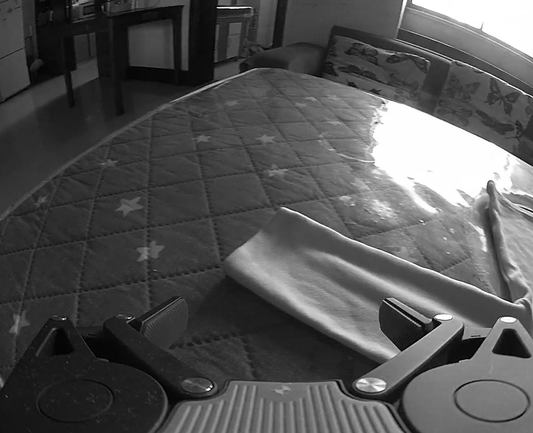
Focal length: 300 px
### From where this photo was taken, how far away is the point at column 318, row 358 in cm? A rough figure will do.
16cm.

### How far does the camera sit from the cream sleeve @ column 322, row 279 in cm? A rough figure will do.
20cm.

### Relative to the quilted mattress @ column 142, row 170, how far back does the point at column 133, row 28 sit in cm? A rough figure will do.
205cm.

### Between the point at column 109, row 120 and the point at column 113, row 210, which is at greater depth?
The point at column 109, row 120.

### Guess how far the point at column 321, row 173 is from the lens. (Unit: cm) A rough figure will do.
31cm.

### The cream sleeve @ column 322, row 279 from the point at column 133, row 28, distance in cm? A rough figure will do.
321cm.

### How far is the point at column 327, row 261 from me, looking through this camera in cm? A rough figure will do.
21cm.

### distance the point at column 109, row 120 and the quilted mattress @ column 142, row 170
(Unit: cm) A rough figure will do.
212cm.

